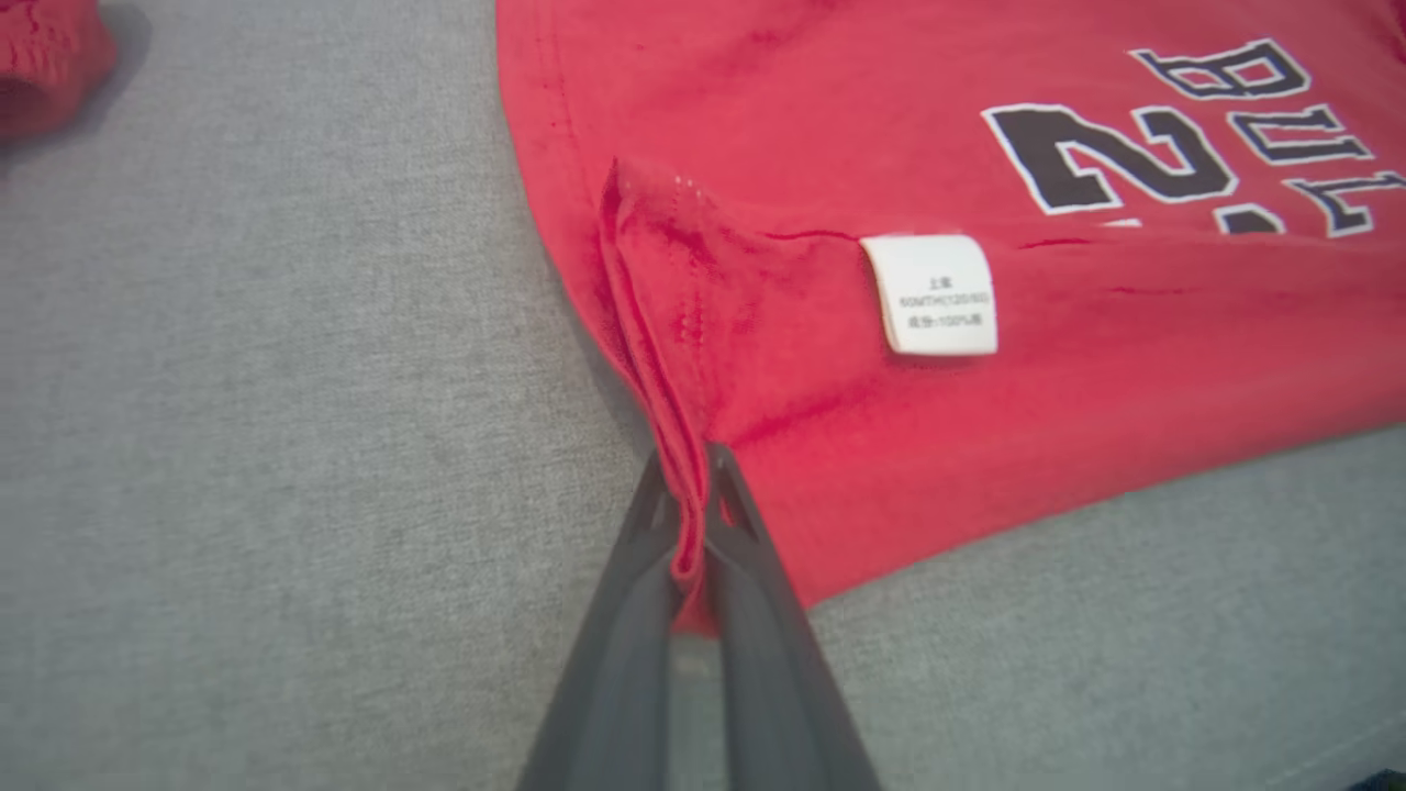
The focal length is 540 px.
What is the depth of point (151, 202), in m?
0.132
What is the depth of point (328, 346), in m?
0.118
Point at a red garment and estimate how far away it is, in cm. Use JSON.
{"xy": [788, 127], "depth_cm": 15.5}
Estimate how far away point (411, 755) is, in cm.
9.2
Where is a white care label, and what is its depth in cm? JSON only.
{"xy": [929, 267], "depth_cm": 11.9}
